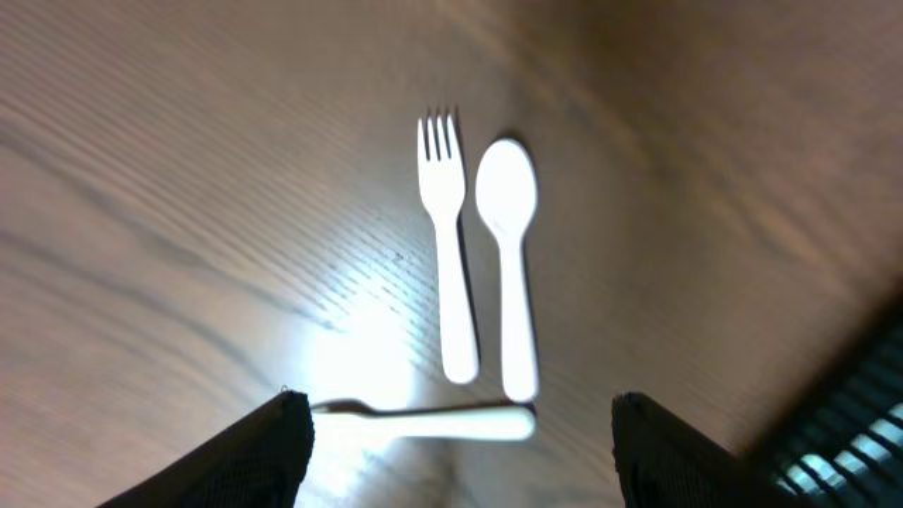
[request] displacement to the white fork near (440, 164), fingertip origin, gripper axes
No need to be exact.
[reply] Left by 1 centimetre, then up by 0 centimetres, then forward by 19 centimetres
[request] Which side would I find the spoon near (505, 178) on relative to my fingers, left or right?
[reply] Right
[request] Measured only along the gripper's pointing direction, how far away from the fingertips is the spoon near (505, 178)? No need to be exact.
[reply] 18 centimetres
